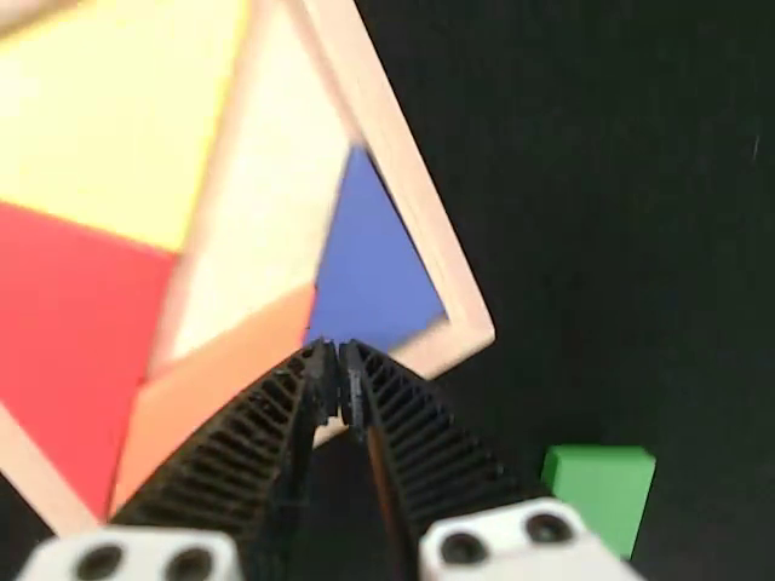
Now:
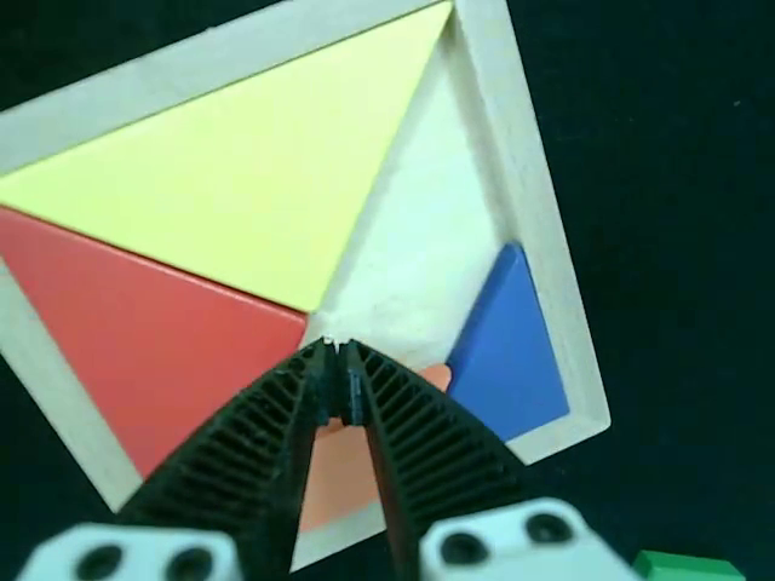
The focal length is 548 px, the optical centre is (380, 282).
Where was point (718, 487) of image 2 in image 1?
[616, 372]
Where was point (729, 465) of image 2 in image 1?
[622, 348]
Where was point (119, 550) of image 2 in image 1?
on the gripper
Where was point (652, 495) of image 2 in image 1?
[549, 387]
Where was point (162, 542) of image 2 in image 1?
on the gripper
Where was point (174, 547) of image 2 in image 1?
on the gripper
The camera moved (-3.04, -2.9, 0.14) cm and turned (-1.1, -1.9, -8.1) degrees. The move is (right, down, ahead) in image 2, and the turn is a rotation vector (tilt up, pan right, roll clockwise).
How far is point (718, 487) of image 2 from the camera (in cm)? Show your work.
In image 1: (616, 372)
Lens distortion: small
Corrected for the turn = (616, 372) rotated by (1.1, 1.9, 8.1) degrees = (622, 396)
Shift in x = 622 − 718 = -96 px
Pixels from centre = 622 − 380 = 242 px
Depth = (focal length × move right − pixels from centre × move ahead) / shift = (548 × (-3.04) − 242 × 0.14) / (-96) = (-1665.92 − 33.88) / (-96) = -1699.8 / (-96) = 17.7 cm
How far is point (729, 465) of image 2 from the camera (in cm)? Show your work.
In image 1: (622, 348)
Lens distortion: small
Corrected for the turn = (622, 348) rotated by (1.1, 1.9, 8.1) degrees = (632, 373)
Shift in x = 632 − 729 = -97 px
Pixels from centre = 632 − 380 = 252 px
Depth = (focal length × move right − pixels from centre × move ahead) / shift = (548 × (-3.04) − 252 × 0.14) / (-97) = (-1665.92 − 35.28) / (-97) = -1701.2 / (-97) = 17.5 cm
